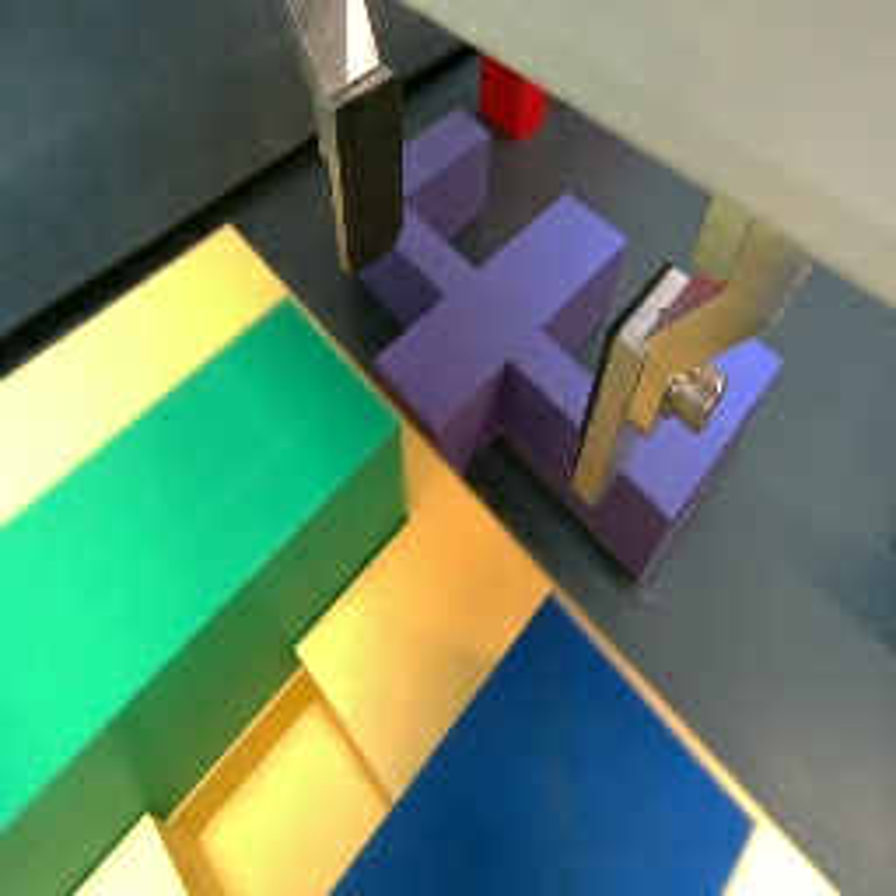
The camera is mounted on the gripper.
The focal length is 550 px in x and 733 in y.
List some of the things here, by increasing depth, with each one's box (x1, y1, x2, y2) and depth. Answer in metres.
1. blue block: [336, 598, 752, 896], 0.077 m
2. green block: [0, 304, 406, 896], 0.089 m
3. purple block: [364, 112, 780, 578], 0.181 m
4. red block: [480, 56, 546, 140], 0.282 m

